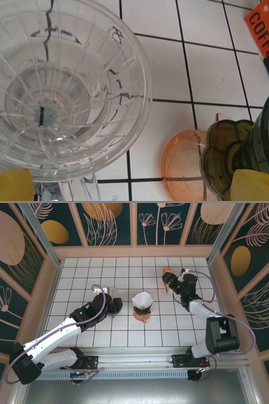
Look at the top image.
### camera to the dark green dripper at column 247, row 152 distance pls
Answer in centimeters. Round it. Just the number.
21

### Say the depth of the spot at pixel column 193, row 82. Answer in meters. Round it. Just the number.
0.38

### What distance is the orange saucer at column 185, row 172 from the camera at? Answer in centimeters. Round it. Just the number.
33

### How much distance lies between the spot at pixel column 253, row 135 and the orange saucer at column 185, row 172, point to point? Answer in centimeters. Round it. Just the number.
15

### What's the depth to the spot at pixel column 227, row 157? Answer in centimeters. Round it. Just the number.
25

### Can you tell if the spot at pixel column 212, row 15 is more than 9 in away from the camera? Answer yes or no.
yes

